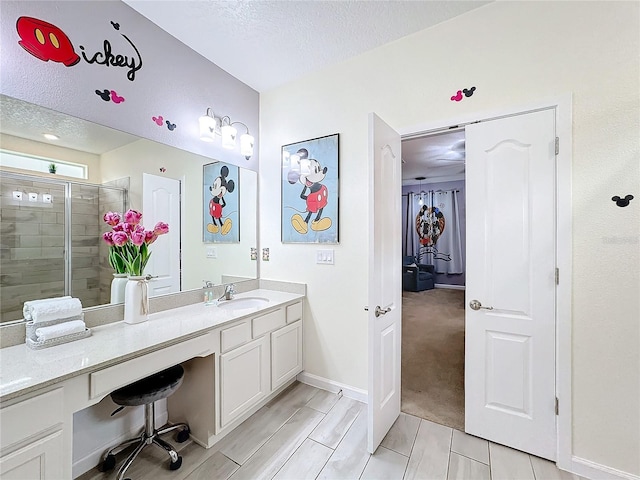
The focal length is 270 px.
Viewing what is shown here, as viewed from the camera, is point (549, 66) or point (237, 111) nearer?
point (549, 66)

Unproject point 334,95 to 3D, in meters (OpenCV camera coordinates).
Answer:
(0.13, -1.26, 2.37)

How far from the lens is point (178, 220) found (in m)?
2.12

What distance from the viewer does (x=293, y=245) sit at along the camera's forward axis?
8.51 ft

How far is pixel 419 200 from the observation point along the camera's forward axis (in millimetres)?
7188

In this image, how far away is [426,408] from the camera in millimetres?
2145

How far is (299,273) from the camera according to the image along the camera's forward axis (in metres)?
2.57

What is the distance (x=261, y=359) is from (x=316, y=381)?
0.70m

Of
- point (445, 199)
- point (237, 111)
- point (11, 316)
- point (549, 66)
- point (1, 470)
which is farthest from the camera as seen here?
point (445, 199)

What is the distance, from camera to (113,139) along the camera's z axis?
5.65 ft

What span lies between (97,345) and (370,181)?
169 centimetres

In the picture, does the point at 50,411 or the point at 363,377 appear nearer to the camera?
the point at 50,411

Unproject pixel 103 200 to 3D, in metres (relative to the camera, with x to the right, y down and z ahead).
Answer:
(-1.34, -0.25, 1.69)

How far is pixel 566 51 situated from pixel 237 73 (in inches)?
94.0

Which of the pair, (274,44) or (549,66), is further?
(274,44)

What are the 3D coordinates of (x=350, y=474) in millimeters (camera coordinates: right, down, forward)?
(172, 1324, 1533)

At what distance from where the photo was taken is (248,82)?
103 inches

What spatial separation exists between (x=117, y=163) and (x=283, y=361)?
188cm

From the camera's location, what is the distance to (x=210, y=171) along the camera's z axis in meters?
2.37

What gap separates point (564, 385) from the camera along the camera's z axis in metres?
1.56

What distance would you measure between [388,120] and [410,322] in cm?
322

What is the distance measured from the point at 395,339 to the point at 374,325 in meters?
0.43

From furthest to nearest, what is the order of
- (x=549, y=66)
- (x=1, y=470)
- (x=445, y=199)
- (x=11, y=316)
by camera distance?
1. (x=445, y=199)
2. (x=549, y=66)
3. (x=11, y=316)
4. (x=1, y=470)
